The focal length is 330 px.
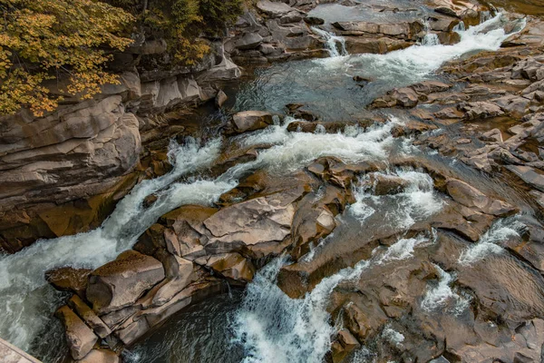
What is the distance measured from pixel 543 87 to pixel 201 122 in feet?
58.7

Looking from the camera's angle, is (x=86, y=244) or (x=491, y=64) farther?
(x=491, y=64)

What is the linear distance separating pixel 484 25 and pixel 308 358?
28935 mm

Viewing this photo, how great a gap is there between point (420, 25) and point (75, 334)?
92.9 ft

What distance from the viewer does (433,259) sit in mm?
10742

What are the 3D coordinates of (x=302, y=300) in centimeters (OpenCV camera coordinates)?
(92, 361, 1008)

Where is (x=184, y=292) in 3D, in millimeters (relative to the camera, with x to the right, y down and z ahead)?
(-2706, 3435, 10305)

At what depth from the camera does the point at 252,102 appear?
18.0 metres

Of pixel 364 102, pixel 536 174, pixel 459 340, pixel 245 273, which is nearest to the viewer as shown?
pixel 459 340

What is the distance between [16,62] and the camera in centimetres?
931

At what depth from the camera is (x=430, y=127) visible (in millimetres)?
16297

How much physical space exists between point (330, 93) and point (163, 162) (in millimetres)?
10212

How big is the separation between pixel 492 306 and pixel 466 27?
2459 cm

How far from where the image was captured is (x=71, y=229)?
1203cm

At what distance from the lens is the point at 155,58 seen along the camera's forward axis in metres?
13.7

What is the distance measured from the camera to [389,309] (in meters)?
9.52

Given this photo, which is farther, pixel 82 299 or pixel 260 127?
pixel 260 127

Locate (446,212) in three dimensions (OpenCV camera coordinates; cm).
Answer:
(638, 114, 1219)

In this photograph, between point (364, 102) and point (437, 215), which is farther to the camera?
point (364, 102)

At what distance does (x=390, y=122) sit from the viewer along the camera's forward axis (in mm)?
16469

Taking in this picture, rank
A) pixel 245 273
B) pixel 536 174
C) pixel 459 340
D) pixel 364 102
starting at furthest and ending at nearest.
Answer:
pixel 364 102 > pixel 536 174 > pixel 245 273 > pixel 459 340

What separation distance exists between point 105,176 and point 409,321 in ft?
37.0

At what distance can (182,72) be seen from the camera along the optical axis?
14.8 metres
